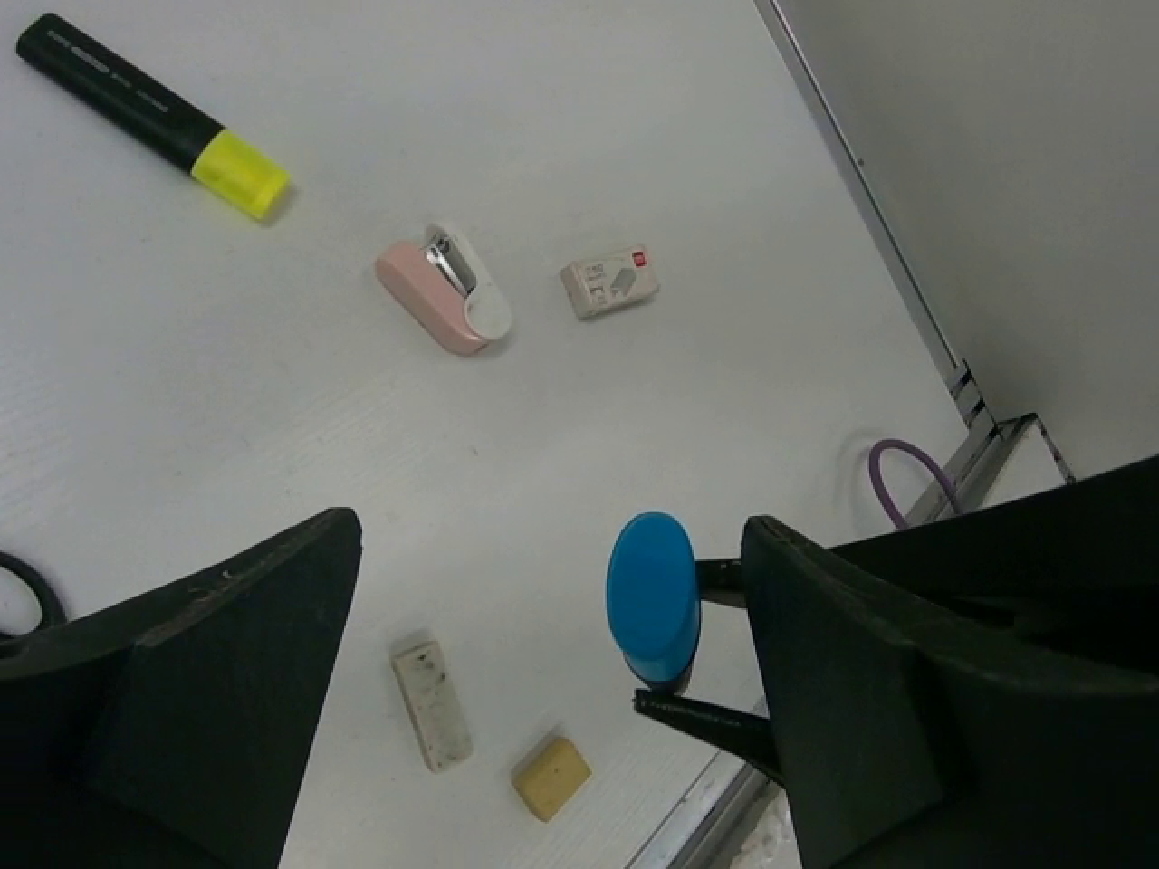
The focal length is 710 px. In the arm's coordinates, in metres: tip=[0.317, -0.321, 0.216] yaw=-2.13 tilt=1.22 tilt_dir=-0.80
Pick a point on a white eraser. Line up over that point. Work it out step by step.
White eraser: at (609, 281)
Where the gripper would land: (546, 526)
Offset right in the image: about 0.136 m
Offset up in the image: about 0.170 m
Image right, in the arm's axes = (cos(yaw), sin(yaw)) = (cos(-2.13), sin(-2.13)) = (-0.531, -0.848)
Image up, in the arm's axes = (-sin(yaw), cos(yaw)) = (0.848, -0.531)
Move = offset right * image right + offset up * image up = 0.136 * (-0.531, -0.848) + 0.170 * (0.848, -0.531) = (0.072, -0.206) m
Target = tip + move = (0.317, -0.321) + (0.072, -0.206) = (0.389, -0.527) m
Distance to move = sqrt(0.072^2 + (-0.206)^2) = 0.218 m
Lined up before the move (within 0.02 m)? 0.218 >= 0.02, so no
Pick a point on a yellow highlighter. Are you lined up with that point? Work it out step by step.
Yellow highlighter: at (98, 76)
Where the gripper would land: (546, 526)
Offset right in the image: about -0.110 m
Offset up in the image: about 0.192 m
Image right, in the arm's axes = (cos(yaw), sin(yaw)) = (cos(-2.13), sin(-2.13)) = (-0.531, -0.848)
Image up, in the arm's axes = (-sin(yaw), cos(yaw)) = (0.848, -0.531)
Move = offset right * image right + offset up * image up = -0.110 * (-0.531, -0.848) + 0.192 * (0.848, -0.531) = (0.221, -0.009) m
Target = tip + move = (0.317, -0.321) + (0.221, -0.009) = (0.538, -0.330) m
Distance to move = sqrt(0.221^2 + (-0.009)^2) = 0.221 m
Lined up (within 0.02 m)? 0.221 >= 0.02, so no
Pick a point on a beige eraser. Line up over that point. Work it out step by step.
Beige eraser: at (553, 777)
Where the gripper would land: (546, 526)
Offset right in the image: about 0.115 m
Offset up in the image: about -0.087 m
Image right, in the arm's axes = (cos(yaw), sin(yaw)) = (cos(-2.13), sin(-2.13)) = (-0.531, -0.848)
Image up, in the arm's axes = (-sin(yaw), cos(yaw)) = (0.848, -0.531)
Move = offset right * image right + offset up * image up = 0.115 * (-0.531, -0.848) + (-0.087) * (0.848, -0.531) = (-0.135, -0.051) m
Target = tip + move = (0.317, -0.321) + (-0.135, -0.051) = (0.182, -0.372) m
Distance to move = sqrt((-0.135)^2 + (-0.051)^2) = 0.144 m
Lined up before the move (within 0.02 m)? 0.144 >= 0.02, so no
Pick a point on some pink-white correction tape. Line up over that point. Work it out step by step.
Pink-white correction tape: at (440, 279)
Where the gripper would land: (546, 526)
Offset right in the image: about 0.035 m (measured in the arm's xy plane; from this camera angle, the point appears left of the landing spot)
Offset up in the image: about 0.140 m
Image right, in the arm's axes = (cos(yaw), sin(yaw)) = (cos(-2.13), sin(-2.13)) = (-0.531, -0.848)
Image up, in the arm's axes = (-sin(yaw), cos(yaw)) = (0.848, -0.531)
Move = offset right * image right + offset up * image up = 0.035 * (-0.531, -0.848) + 0.140 * (0.848, -0.531) = (0.100, -0.104) m
Target = tip + move = (0.317, -0.321) + (0.100, -0.104) = (0.417, -0.425) m
Distance to move = sqrt(0.100^2 + (-0.104)^2) = 0.144 m
Lined up before the move (within 0.02 m)? 0.144 >= 0.02, so no
